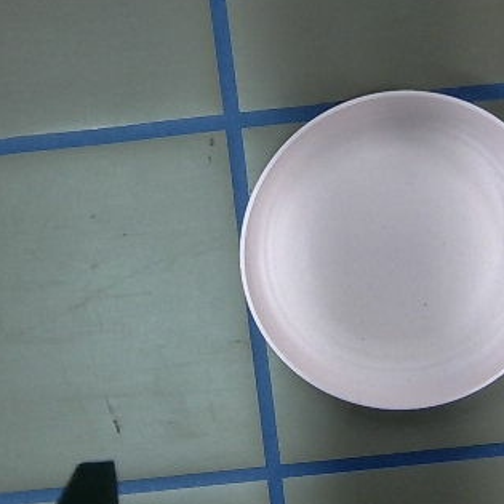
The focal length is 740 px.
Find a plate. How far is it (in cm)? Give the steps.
Pixel: (405, 248)
Edges: (403, 92), (403, 410)
Span in pixels = 410 - 92 = 318 px
True span ≈ 20.3 cm
Distance from the camera = focal length * true span / span in pixels = 740 * 20.3 / 318 = 47.2 cm
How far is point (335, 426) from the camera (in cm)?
50.2
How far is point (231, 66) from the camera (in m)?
0.465
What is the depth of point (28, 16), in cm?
46.1
